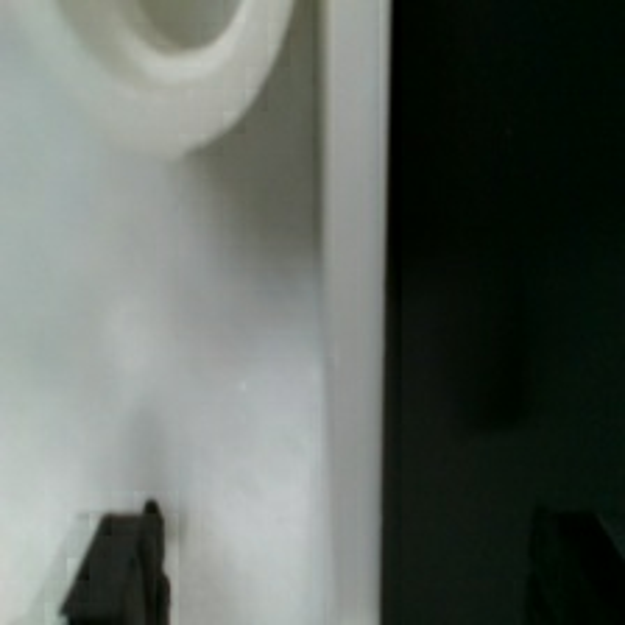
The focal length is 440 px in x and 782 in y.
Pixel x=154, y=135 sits 7.2 cm from the camera.
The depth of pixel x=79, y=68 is 6.9 cm.
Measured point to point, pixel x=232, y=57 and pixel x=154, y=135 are 1.5 cm apart.
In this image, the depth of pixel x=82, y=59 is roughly 6.9 cm.
